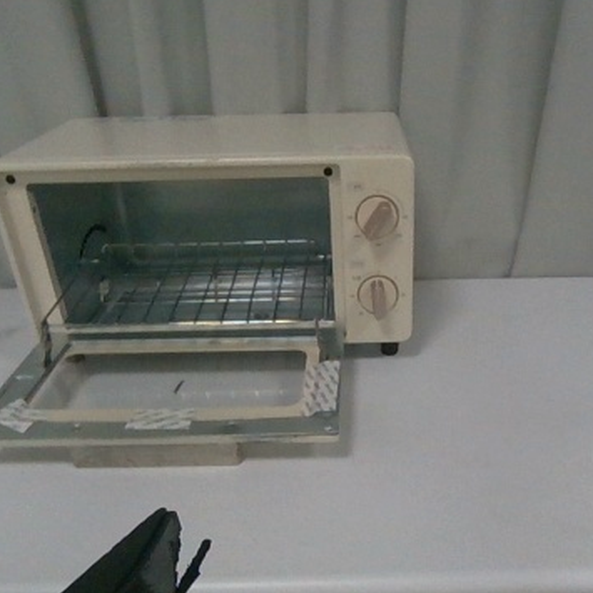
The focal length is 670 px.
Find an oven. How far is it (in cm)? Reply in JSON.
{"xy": [202, 259], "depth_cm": 75.8}
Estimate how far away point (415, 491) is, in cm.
49.3
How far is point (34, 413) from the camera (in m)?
0.522
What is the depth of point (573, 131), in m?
0.711
